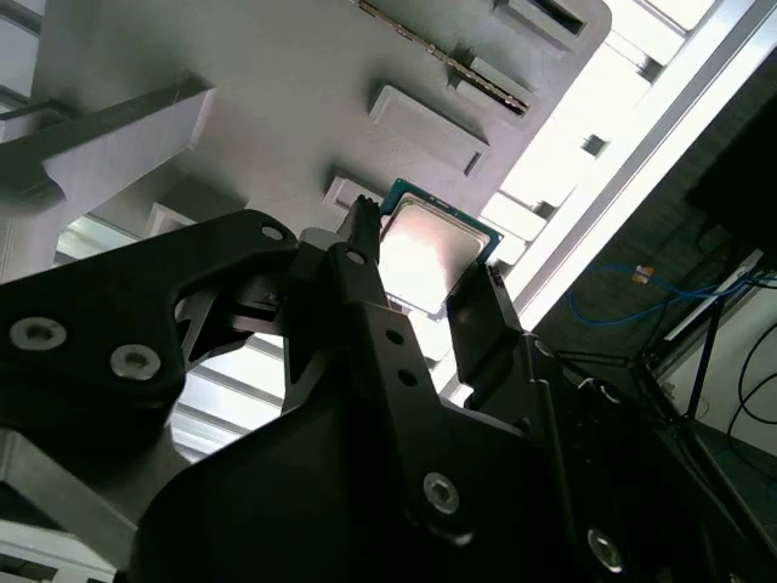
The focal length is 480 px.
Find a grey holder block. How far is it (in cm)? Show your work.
Location: (408, 118)
Edge pixels: (377, 100), (482, 162)
Size in pixels = √((482 − 377)² + (162 − 100)²) = 122 px
Actual size ≈ 5.7 cm
Distance from the camera = focal length × actual size ÷ size in pixels = 480 × 5.7 ÷ 122 = 22.4 cm
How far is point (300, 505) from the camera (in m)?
0.061
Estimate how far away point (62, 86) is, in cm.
22.3
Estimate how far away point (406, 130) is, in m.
0.221
